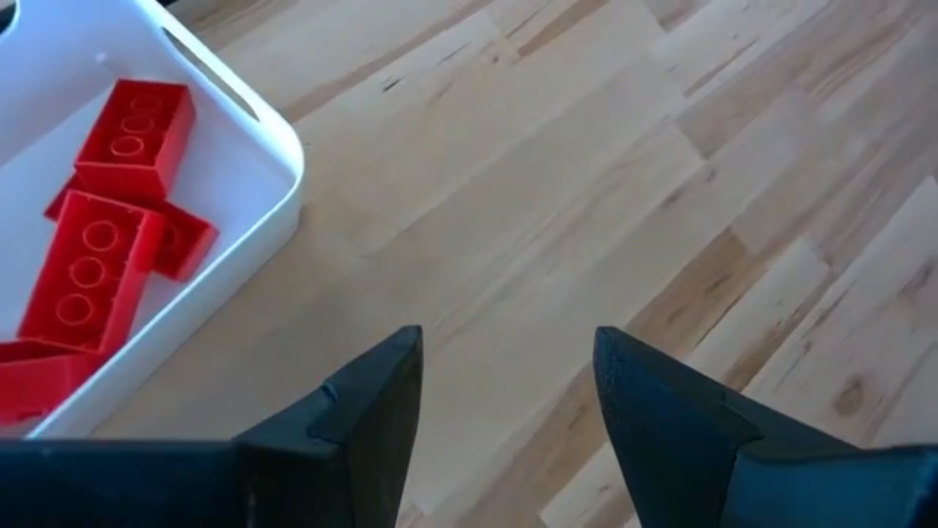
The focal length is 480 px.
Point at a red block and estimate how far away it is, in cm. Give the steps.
Pixel: (109, 232)
Opposite edges: (68, 347), (119, 203)
Size in the image = sqrt((119 - 68)^2 + (347 - 203)^2) = 153 px
Physical size: about 6.4 cm
Depth = focal length * physical size / size in the image = 480 * 6.4 / 153 = 20.1 cm
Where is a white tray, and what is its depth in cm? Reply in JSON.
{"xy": [76, 44], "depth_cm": 22.2}
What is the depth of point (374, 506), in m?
0.071
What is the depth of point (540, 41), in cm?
32.3
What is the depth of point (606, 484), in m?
0.292
